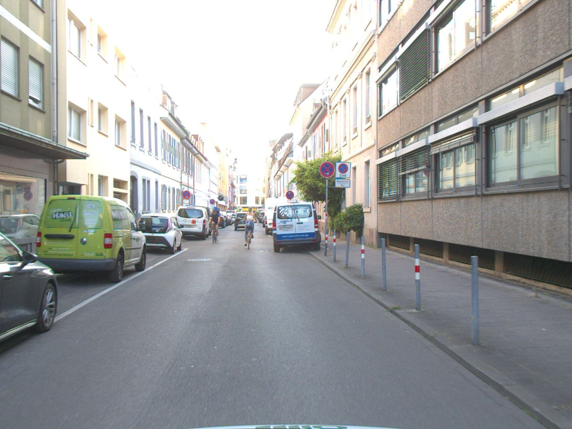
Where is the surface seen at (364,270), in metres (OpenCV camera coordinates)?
(1.82, 1.24, 13.47)

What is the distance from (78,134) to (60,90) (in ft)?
8.23

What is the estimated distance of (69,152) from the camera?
56.1 feet

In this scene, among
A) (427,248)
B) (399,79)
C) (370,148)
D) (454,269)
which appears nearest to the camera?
(454,269)

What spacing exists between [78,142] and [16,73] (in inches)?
174

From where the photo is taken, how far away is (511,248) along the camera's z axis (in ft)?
36.5

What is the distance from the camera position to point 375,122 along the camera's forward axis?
23.4 metres

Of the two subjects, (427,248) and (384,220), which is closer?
(427,248)

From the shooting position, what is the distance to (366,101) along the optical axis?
83.7ft

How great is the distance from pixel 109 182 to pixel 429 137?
606 inches

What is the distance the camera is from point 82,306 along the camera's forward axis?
9.31 meters

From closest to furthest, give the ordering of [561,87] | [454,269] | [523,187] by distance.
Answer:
[561,87] → [523,187] → [454,269]

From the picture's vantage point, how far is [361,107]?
26.4 meters

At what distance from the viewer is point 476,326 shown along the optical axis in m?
7.38

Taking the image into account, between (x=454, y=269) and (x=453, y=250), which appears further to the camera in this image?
(x=453, y=250)

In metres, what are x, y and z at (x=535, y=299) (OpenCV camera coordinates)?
(3.98, 1.29, 9.33)

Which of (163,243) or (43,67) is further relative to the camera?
(163,243)

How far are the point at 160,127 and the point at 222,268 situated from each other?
27664 mm

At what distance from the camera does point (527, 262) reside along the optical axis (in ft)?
37.0

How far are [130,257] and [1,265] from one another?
7.78 metres

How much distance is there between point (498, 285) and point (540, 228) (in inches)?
50.6

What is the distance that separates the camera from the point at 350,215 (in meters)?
26.0

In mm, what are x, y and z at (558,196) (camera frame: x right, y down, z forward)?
(4377, -275, 9399)
